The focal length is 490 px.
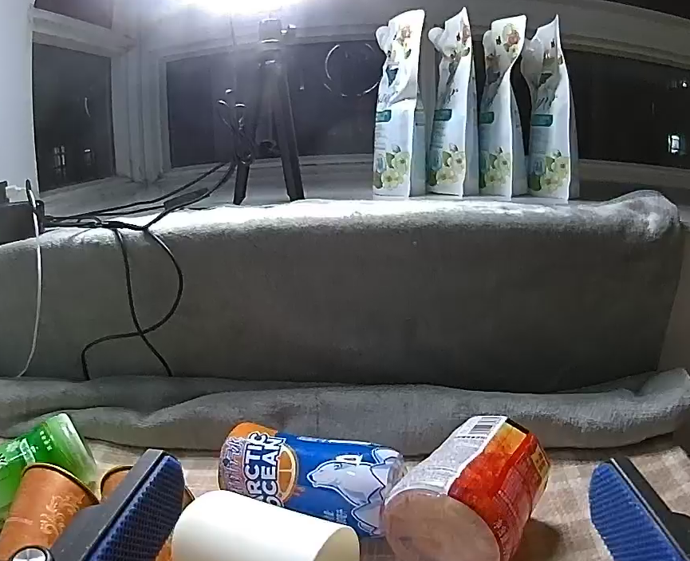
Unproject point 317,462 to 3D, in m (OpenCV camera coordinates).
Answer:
(-0.019, 0.117, 0.303)

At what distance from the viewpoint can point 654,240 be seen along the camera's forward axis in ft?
1.217

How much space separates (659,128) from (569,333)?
3.259 feet

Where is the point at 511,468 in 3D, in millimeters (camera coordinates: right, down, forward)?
(98, 110, 263)

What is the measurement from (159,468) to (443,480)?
18.6 cm

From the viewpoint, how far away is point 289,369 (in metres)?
0.435

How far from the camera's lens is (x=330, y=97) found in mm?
1111

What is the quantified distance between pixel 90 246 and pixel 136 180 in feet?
2.518

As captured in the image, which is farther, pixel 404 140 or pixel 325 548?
pixel 404 140

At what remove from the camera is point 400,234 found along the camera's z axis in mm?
396

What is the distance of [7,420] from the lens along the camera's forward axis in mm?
422

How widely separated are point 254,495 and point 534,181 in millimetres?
465

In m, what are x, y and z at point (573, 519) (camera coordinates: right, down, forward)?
(0.163, 0.171, 0.297)

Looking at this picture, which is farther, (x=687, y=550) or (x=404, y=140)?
(x=404, y=140)

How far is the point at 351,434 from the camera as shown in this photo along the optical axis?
1.265 feet

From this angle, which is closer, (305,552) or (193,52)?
(305,552)

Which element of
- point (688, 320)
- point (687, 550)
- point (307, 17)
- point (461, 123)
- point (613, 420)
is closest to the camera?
point (687, 550)

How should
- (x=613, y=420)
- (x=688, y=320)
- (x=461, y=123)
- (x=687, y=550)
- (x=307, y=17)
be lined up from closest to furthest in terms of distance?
(x=687, y=550), (x=613, y=420), (x=688, y=320), (x=461, y=123), (x=307, y=17)

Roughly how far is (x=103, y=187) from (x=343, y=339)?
0.814 m

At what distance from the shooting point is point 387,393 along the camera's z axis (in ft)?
1.328

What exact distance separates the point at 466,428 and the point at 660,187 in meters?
1.089

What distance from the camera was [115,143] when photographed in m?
1.083

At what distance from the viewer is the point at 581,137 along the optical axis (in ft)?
3.540
